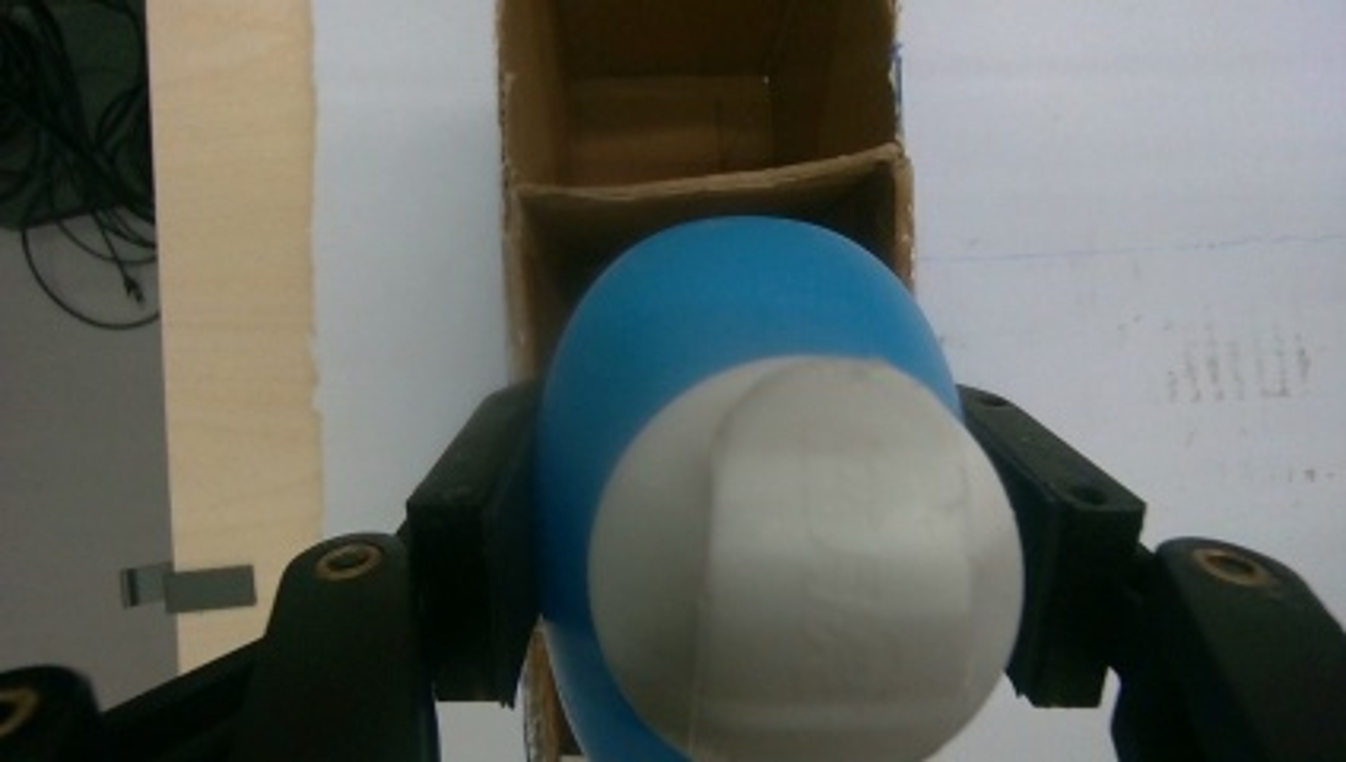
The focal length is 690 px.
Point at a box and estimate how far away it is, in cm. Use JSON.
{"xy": [693, 109], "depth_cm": 30.8}
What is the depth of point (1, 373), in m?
0.986
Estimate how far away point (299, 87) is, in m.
0.327
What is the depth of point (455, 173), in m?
0.324
